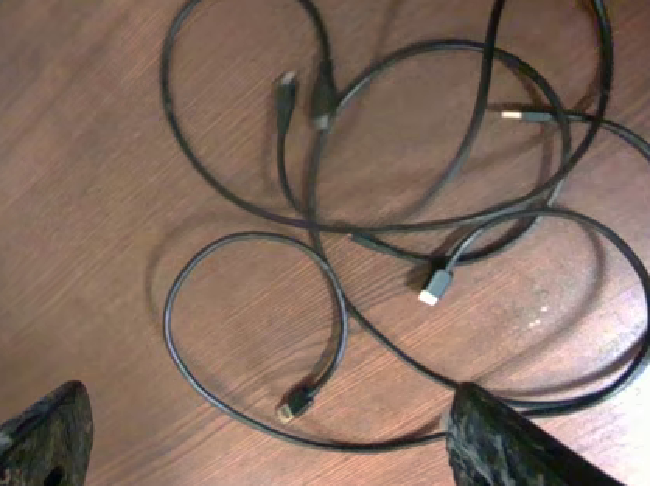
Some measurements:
Along the approach direction, how far is the small plug at pixel (437, 284) past the fingertips? Tell me briefly.

Approx. 24.3 cm.

L/R offset to the small plug at pixel (437, 284) from the tips? Tell me briefly.

Roughly 12.1 cm right.

